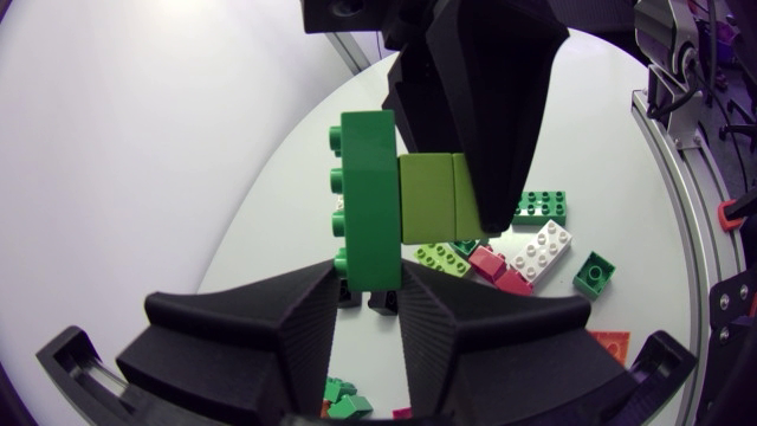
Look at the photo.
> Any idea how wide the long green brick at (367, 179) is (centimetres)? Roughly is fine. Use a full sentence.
A gripper closing on the long green brick at (367, 179) needs an opening of about 2 centimetres.
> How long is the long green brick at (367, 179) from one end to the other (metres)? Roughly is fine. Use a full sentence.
The object referred to as the long green brick at (367, 179) is roughly 0.07 metres long.
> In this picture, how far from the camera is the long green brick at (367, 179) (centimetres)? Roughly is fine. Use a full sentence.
The long green brick at (367, 179) has a depth from the camera of 10 centimetres.
